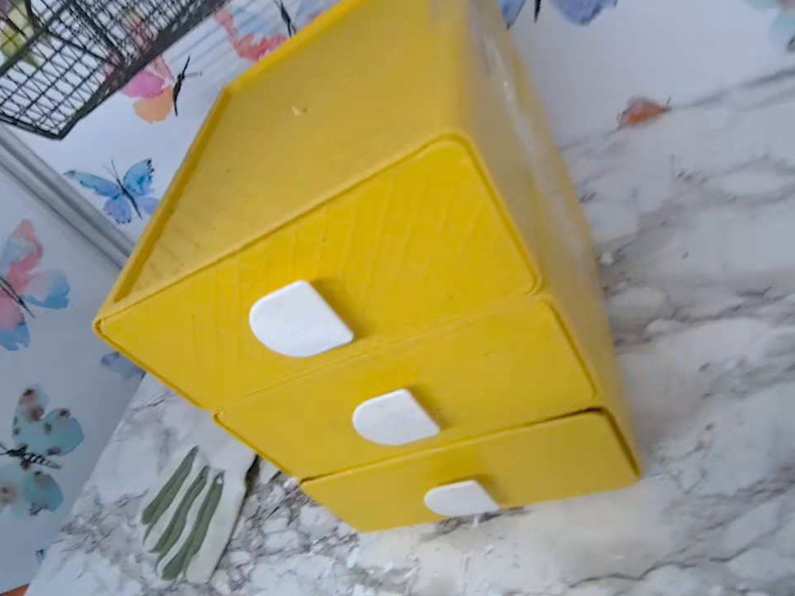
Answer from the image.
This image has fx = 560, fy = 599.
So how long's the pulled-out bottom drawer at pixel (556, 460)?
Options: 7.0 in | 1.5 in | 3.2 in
7.0 in

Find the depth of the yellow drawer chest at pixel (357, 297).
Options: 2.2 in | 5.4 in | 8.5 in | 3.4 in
8.5 in

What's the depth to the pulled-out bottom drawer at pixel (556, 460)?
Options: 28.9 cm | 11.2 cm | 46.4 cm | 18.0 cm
28.9 cm

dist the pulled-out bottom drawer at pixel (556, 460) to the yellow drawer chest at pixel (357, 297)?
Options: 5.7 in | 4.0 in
5.7 in

